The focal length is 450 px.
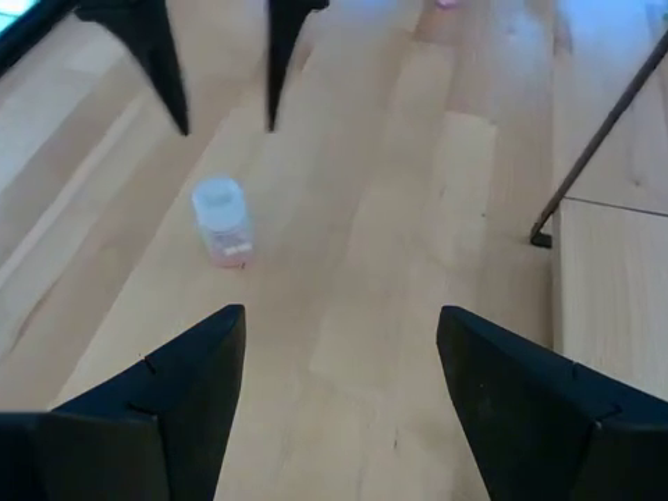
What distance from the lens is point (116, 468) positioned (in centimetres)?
4.8

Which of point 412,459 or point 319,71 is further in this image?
point 319,71

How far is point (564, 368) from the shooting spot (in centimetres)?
7.6

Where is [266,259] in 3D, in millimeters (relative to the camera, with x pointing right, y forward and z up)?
(-49, 324, -6)

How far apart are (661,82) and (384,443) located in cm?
43.6

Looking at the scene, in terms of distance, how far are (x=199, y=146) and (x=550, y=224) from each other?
0.287 meters

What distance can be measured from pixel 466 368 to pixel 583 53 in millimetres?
498

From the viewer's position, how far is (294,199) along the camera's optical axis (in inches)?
13.99

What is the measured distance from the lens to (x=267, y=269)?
12.58 inches

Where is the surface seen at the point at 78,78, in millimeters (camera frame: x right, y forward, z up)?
(-255, 430, 172)

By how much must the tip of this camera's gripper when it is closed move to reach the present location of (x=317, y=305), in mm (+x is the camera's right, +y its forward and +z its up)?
(-13, 196, -17)

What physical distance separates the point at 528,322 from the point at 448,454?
104mm

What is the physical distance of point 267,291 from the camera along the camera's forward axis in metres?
0.310

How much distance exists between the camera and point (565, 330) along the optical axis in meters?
0.256

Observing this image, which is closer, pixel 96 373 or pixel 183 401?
pixel 183 401

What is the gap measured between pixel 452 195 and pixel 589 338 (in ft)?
0.493

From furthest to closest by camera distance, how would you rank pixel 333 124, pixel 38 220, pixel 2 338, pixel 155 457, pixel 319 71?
pixel 319 71 → pixel 333 124 → pixel 38 220 → pixel 2 338 → pixel 155 457

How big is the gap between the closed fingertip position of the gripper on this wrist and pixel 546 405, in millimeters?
51

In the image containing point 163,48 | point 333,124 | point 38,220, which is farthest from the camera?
point 333,124

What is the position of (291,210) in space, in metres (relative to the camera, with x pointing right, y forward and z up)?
(-0.034, 0.349, 0.031)

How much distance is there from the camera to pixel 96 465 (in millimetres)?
44

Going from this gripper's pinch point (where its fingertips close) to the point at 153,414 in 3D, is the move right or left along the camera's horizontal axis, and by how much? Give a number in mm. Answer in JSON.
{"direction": "left", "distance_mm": 26}

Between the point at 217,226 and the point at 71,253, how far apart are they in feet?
0.425

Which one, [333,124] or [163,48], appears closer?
[163,48]

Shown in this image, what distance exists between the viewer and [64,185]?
0.354 m

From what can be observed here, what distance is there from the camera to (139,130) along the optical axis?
39.2 centimetres

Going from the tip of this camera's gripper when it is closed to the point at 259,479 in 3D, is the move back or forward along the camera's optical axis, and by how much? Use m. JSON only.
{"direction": "forward", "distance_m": 0.135}
